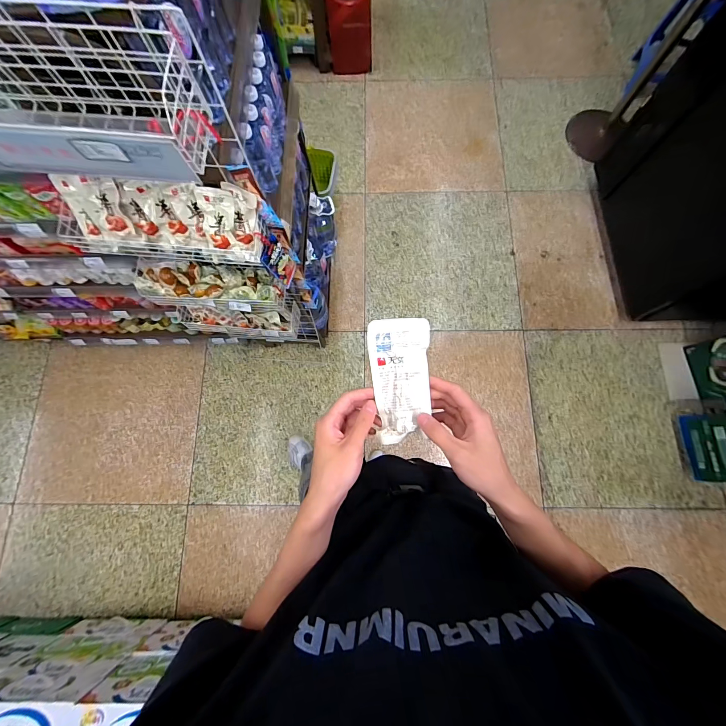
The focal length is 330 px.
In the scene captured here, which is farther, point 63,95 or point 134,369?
point 134,369

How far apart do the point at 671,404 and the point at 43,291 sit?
273.4 cm

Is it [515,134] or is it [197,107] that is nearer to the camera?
[197,107]

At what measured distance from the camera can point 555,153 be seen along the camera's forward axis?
1873 mm

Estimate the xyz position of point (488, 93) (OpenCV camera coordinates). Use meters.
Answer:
(0.740, -1.583, 1.970)

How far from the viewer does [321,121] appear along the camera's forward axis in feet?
6.573

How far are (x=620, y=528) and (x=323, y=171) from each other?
7.198ft

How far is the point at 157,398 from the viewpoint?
162.1 cm

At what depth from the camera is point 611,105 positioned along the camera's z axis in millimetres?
1940

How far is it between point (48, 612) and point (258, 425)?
3.545 ft

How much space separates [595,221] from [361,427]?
2.021 meters

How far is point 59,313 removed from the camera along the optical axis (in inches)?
54.59

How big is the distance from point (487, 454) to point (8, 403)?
219.5 cm

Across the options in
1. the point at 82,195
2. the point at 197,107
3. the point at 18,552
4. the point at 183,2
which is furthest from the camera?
the point at 18,552

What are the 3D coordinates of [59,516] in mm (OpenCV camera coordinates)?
(-1337, 676, 1476)

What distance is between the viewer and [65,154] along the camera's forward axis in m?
0.444

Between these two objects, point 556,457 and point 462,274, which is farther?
point 462,274

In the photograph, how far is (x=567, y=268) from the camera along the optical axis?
1.762 meters

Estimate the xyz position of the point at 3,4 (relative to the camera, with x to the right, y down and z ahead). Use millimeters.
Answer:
(-407, -405, 379)

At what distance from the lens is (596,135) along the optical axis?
1802mm

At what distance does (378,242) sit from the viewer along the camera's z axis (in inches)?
71.84

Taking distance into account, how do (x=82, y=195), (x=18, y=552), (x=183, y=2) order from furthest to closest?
(x=18, y=552) > (x=82, y=195) > (x=183, y=2)

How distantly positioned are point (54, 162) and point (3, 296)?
1.222m
